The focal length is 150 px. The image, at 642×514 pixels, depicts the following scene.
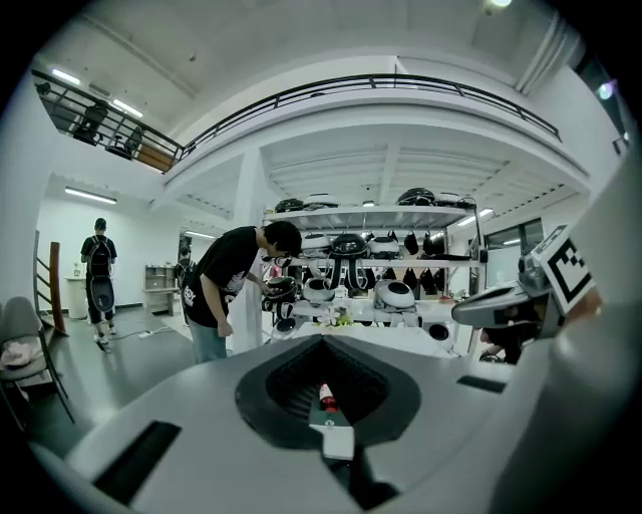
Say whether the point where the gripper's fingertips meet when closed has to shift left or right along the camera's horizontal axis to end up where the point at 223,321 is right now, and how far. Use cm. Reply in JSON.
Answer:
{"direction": "left", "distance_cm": 54.0}

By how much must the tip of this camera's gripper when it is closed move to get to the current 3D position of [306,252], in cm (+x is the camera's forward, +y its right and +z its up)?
(114.7, -12.4, 9.0)

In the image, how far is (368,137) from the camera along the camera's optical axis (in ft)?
4.210

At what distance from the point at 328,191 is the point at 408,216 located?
6.473 feet

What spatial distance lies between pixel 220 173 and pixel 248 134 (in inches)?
29.44

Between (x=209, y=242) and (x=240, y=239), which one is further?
(x=209, y=242)

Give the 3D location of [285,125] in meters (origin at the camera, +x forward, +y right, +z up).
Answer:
(1.331, -0.381, 1.430)

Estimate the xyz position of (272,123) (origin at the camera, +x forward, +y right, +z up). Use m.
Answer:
(1.349, -0.542, 1.506)

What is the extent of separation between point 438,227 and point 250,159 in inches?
89.81

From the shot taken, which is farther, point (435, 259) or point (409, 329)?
point (435, 259)

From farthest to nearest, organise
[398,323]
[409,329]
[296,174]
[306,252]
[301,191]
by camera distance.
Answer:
[301,191] > [296,174] > [306,252] > [398,323] > [409,329]

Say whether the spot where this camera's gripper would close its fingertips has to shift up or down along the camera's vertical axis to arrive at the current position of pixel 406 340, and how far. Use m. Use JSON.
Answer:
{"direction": "down", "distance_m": 0.366}

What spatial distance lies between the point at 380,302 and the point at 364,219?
30.77 inches

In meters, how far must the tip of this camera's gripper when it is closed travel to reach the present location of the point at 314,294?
1.252

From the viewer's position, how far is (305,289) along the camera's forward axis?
142.0 centimetres

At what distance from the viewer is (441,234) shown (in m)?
1.510

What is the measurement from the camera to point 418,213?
1.122m

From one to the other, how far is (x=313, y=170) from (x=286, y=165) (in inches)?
17.01

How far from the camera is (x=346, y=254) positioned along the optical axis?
1123 mm

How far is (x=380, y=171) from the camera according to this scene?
2130mm

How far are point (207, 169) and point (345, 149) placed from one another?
1931mm

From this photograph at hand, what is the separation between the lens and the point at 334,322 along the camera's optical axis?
25.35 inches

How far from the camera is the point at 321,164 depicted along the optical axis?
2.078m

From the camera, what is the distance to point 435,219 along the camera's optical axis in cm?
124.2

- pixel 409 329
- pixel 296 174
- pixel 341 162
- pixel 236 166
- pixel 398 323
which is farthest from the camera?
pixel 296 174

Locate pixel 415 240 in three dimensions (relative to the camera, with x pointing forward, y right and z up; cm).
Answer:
(158.8, 110.8, 19.1)
